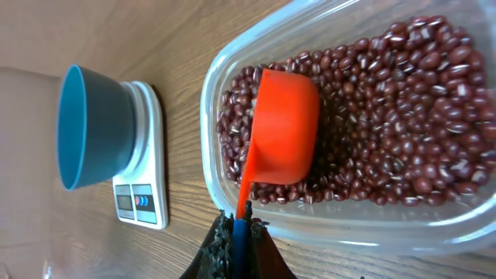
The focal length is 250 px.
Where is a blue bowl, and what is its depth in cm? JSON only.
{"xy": [95, 118], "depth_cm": 28.4}
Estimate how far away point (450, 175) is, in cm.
10.5
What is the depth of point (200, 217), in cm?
29.5
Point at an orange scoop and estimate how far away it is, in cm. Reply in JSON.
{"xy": [277, 163], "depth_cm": 11.5}
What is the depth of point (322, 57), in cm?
15.3
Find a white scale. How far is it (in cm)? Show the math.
Pixel: (138, 183)
Edge pixels: (133, 81), (141, 224)
Apparent size = √((141 - 133)² + (224 - 81)²) = 143 px
Physical size ≈ 21.0 cm
Distance from the camera = focal length × physical size / apparent size = 250 × 21.0 / 143 = 36.7 cm
